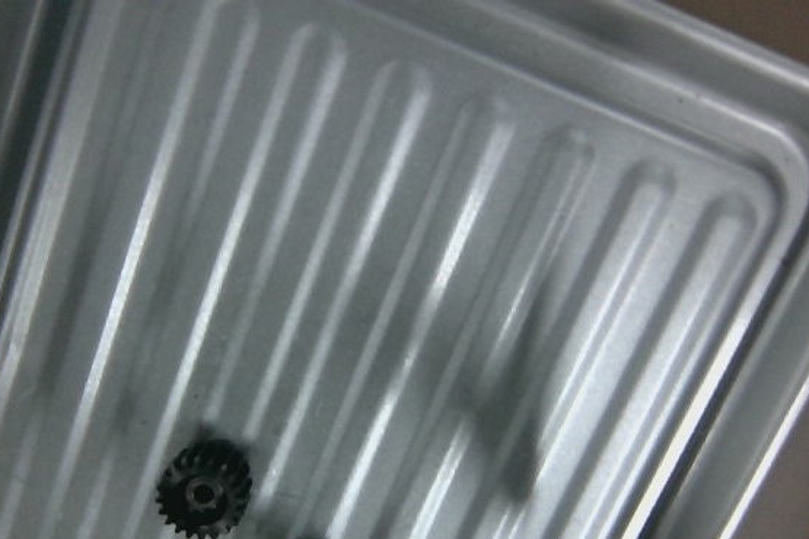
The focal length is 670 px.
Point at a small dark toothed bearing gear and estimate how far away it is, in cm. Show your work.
Position in the image: (204, 487)
Opposite edges: (184, 531), (228, 442)
Size in the image = √((228 - 184)² + (531 - 442)²) = 99 px
Physical size ≈ 2.3 cm
Distance from the camera = focal length × physical size / size in the image = 670 × 2.3 / 99 = 15.6 cm
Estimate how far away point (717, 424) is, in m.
0.163
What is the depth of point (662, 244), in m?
0.155
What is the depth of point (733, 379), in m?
0.161
